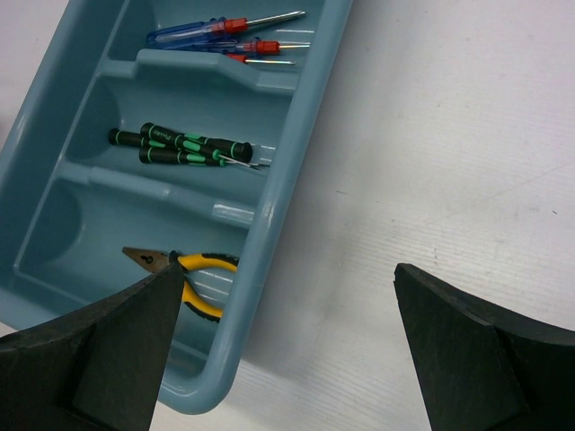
how much to nudge the hand left or right for the pliers
Give it in inches. No need to be exact. Use signs: + is right. -5
How far ahead of your fingertips is the pliers, counting only the way the gripper faces? Give it in inches. No need to be exact. 5
What left-right shift would put the TCP in line with the tray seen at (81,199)? Give it in inches. No need to be exact. Count right as positive. -9
What's the distance from the claw tips to the screwdriver seen at (181,36)? Give it in inches. No need to be exact. 13
In the direction the gripper is pointing, how far off is the tray? Give it in inches. No need to be exact. 7
